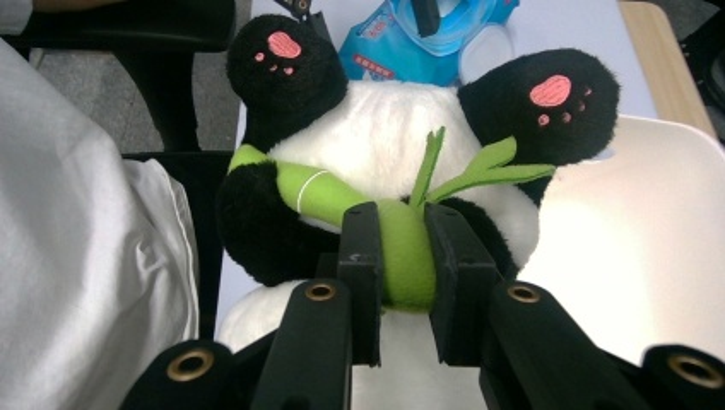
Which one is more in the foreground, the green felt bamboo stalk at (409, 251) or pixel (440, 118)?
green felt bamboo stalk at (409, 251)
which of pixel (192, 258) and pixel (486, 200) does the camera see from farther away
pixel (192, 258)
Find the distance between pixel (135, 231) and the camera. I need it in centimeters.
37.9
